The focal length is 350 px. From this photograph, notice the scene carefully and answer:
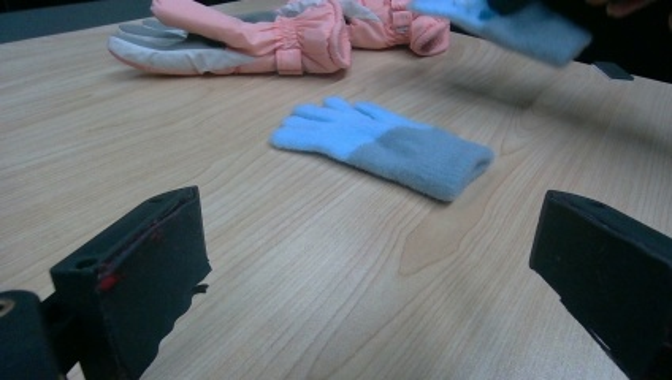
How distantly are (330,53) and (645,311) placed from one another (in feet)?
0.894

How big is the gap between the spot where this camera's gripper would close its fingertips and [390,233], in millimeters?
62

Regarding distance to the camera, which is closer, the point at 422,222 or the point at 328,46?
the point at 422,222

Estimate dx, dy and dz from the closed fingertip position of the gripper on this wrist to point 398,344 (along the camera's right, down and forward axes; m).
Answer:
(0.014, 0.050, 0.014)

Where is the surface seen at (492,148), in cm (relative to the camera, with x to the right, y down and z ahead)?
(10.7, -2.9, 23.6)

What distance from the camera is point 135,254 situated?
2.62 inches

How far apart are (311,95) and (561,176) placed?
19.2 cm

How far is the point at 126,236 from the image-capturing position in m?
0.067

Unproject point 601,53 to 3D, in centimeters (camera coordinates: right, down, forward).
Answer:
(30.3, -15.7, 39.0)

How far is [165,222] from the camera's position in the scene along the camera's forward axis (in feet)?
0.251

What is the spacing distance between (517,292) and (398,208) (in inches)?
2.68

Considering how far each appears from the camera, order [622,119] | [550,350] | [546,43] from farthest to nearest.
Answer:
[622,119], [546,43], [550,350]

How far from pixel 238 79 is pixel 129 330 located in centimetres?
27.6

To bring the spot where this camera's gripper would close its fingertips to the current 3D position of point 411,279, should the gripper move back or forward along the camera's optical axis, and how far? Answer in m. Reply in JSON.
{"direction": "forward", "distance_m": 0.037}

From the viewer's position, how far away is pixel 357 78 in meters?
0.321

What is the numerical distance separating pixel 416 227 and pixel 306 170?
2.92 inches

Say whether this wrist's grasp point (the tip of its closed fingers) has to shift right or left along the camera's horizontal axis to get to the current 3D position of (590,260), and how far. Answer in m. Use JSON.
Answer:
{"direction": "right", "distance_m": 0.044}

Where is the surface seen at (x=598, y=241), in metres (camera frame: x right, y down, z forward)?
(0.053, 0.010, 0.069)

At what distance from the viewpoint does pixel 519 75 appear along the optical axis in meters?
0.343

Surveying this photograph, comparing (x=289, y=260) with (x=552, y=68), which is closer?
(x=289, y=260)

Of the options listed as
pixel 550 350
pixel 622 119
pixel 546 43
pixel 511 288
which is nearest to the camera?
pixel 550 350

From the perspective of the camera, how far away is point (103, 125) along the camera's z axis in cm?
24.1

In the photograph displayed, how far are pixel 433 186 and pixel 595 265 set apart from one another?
0.385 feet

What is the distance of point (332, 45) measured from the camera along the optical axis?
0.932 ft

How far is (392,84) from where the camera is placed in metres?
0.311

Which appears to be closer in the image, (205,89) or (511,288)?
(511,288)

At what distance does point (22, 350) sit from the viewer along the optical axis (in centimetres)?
4.7
